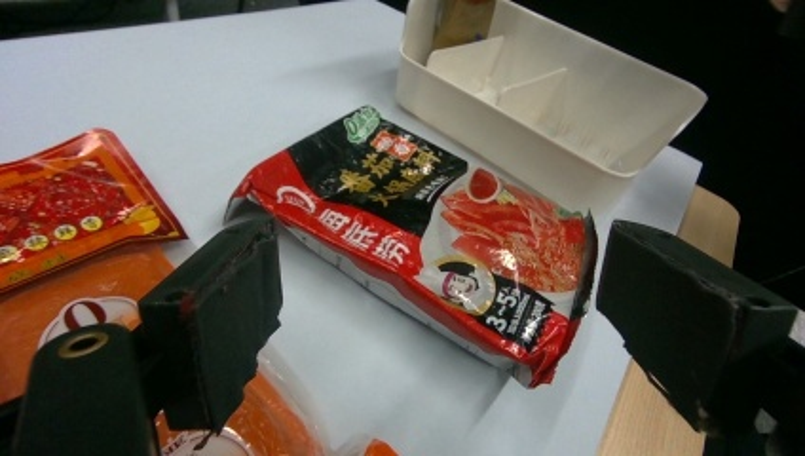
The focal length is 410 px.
Question: Estimate the actual length of the packet located at <456, 244>. (Unit: cm) Just the number.
Answer: 19

Question: Depth of the packet located at <456, 244> from the viewer? (Unit: cm) Just the number.
Answer: 23

